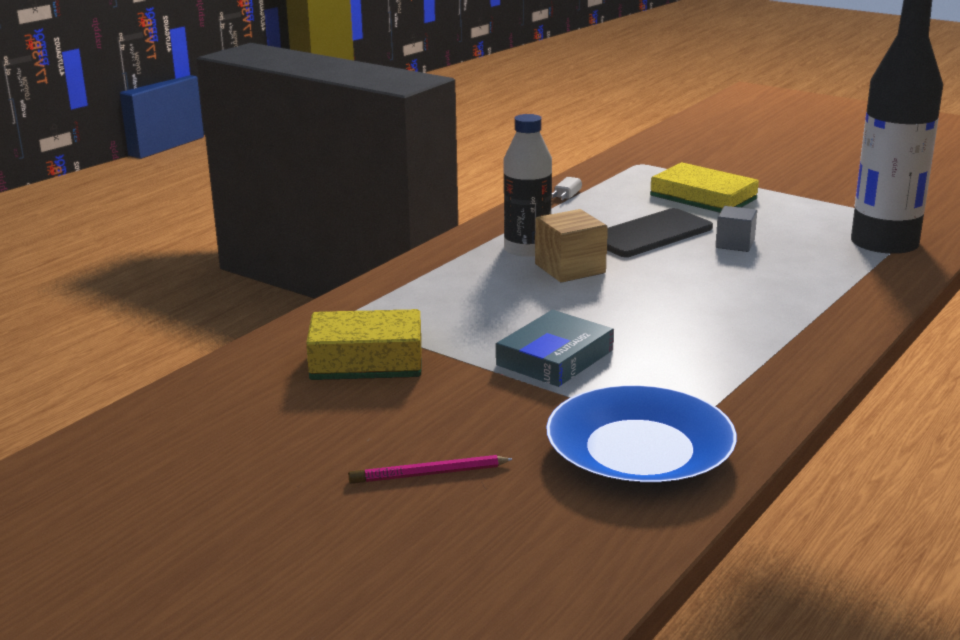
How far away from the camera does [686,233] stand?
1.45m

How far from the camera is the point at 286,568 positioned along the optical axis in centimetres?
89.9

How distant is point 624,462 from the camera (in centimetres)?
101.2

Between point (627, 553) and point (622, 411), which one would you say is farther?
point (622, 411)

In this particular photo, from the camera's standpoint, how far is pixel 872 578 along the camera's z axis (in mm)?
1915

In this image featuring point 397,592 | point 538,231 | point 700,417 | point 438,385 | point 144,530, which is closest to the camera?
point 397,592

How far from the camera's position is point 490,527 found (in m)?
0.94

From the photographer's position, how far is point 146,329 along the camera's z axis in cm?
273.5

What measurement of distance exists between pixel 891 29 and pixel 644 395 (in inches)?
182.20

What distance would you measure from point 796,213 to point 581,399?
57.2 cm

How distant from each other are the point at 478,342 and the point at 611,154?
23.95 inches

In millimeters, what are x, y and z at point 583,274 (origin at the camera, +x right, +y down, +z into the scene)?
(112, -49, 1354)

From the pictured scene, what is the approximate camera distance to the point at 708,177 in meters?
1.57

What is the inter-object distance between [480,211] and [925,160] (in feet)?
6.76

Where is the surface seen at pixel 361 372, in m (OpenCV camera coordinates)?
(-0.109, 0.048, 1.154)

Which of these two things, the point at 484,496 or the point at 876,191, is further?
the point at 876,191

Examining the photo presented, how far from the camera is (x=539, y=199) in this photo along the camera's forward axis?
1387 mm

